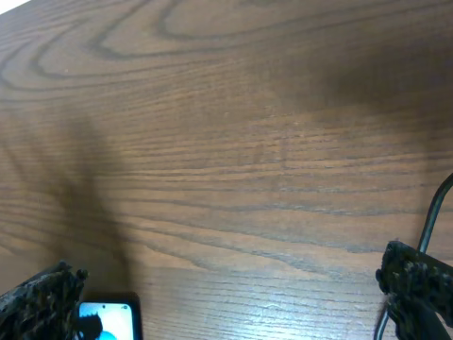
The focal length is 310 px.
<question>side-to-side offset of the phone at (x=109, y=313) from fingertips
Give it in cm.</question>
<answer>left by 10.5 centimeters</answer>
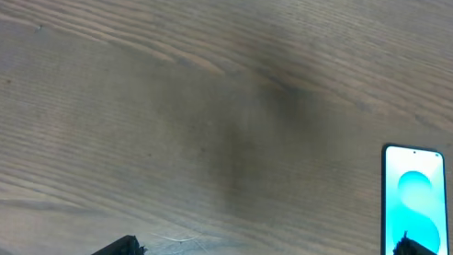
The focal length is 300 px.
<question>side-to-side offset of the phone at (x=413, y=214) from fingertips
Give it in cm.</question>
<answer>right by 16.3 centimeters</answer>
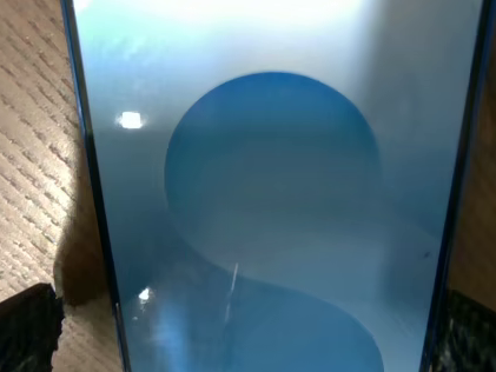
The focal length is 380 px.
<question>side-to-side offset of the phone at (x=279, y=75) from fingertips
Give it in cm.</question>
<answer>right by 0.8 centimeters</answer>
